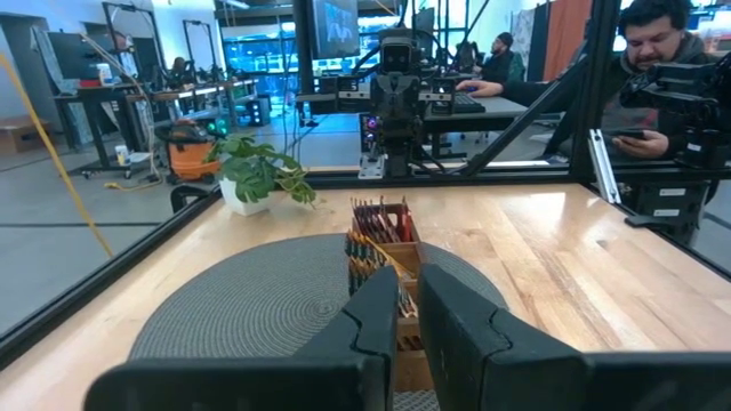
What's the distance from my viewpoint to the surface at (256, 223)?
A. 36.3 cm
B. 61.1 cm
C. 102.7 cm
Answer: B. 61.1 cm
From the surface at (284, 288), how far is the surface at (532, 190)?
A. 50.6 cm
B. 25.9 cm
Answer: A. 50.6 cm
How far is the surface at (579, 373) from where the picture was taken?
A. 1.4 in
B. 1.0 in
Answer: A. 1.4 in
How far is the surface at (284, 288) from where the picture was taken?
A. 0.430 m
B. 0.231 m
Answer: A. 0.430 m
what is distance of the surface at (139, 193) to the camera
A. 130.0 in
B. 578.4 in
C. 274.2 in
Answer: A. 130.0 in
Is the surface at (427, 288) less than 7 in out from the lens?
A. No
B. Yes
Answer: B. Yes
